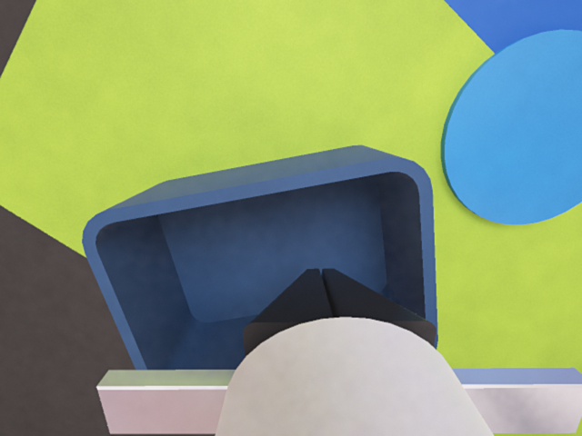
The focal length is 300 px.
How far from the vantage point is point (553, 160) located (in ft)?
0.47

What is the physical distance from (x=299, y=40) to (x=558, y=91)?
11.9 centimetres

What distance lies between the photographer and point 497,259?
0.541ft

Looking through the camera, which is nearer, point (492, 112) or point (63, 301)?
point (492, 112)

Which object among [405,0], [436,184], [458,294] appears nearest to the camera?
[405,0]

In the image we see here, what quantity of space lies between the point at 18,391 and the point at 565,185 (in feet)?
5.85

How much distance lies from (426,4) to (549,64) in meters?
0.06

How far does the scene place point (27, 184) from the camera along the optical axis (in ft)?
0.49

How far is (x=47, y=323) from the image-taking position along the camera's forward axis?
1.11 meters

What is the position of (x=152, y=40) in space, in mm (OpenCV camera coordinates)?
(-60, -77, 129)

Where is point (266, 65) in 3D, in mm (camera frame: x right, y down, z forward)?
(-11, -68, 133)

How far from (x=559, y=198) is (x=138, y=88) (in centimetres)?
21.1

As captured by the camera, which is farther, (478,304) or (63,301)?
(63,301)

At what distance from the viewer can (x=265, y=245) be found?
157 mm

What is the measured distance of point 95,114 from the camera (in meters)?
0.14

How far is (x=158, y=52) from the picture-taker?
0.430ft

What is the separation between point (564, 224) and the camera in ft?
0.52
